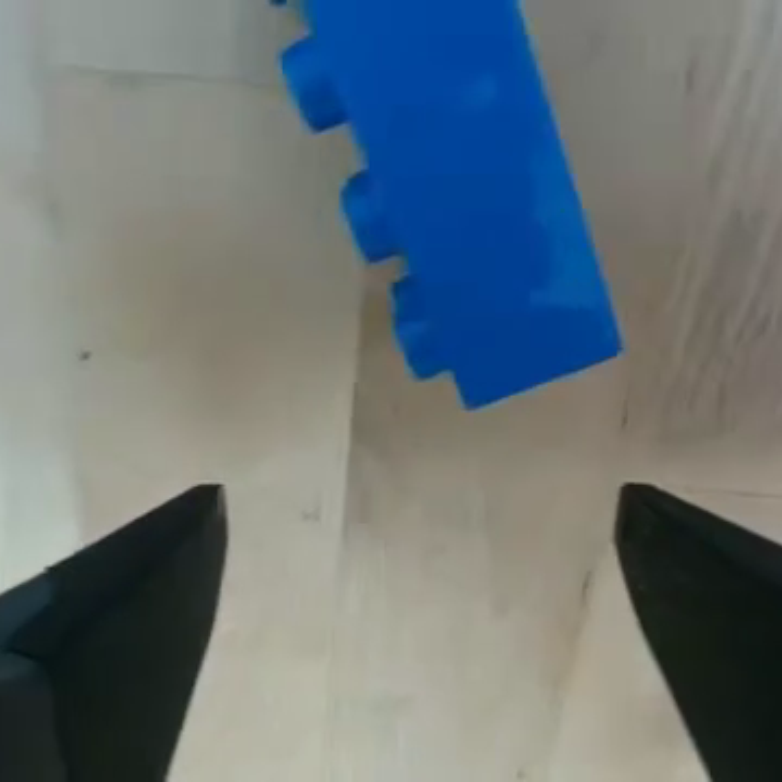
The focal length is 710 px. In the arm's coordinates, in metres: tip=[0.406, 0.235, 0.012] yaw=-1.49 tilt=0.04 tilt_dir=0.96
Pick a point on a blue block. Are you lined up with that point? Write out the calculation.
Blue block: at (411, 68)
Where the gripper would land: (424, 496)
Error right in the picture: about -0.004 m
Error up in the picture: about 0.063 m
Picture right, in the arm's axes = (cos(yaw), sin(yaw)) = (cos(-1.49), sin(-1.49)) = (0.081, -0.997)
Picture up, in the arm's axes = (-sin(yaw), cos(yaw)) = (0.997, 0.081)
Move = error right * picture right + error up * picture up = -0.004 * (0.081, -0.997) + 0.063 * (0.997, 0.081) = (0.062, 0.009) m
New position = tip + move = (0.406, 0.235) + (0.062, 0.009) = (0.468, 0.244) m
Distance to move = sqrt(0.062^2 + 0.009^2) = 0.063 m
Lined up (within 0.02 m)? 0.063 >= 0.02, so no
